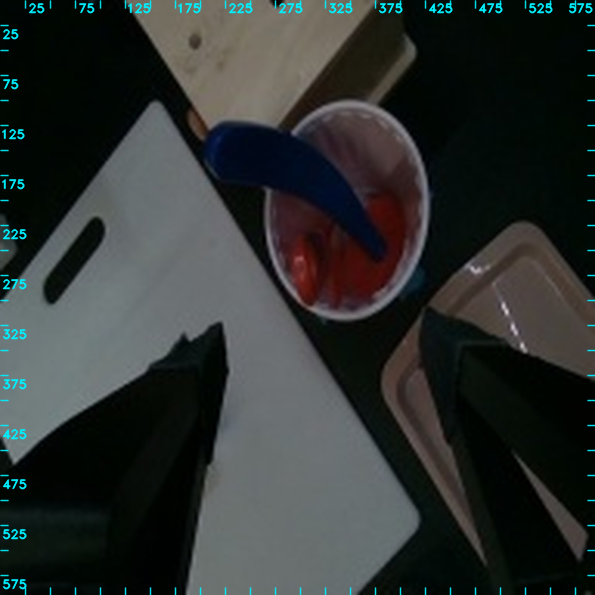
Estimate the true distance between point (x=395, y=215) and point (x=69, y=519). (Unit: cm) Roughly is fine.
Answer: 31
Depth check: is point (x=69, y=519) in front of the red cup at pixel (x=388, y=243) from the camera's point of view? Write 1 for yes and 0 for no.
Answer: 1
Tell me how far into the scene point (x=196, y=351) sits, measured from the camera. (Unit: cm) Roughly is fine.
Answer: 12
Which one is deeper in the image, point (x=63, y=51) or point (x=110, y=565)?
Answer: point (x=63, y=51)
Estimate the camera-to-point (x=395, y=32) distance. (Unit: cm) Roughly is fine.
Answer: 35
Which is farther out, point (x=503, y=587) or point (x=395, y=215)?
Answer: point (x=395, y=215)
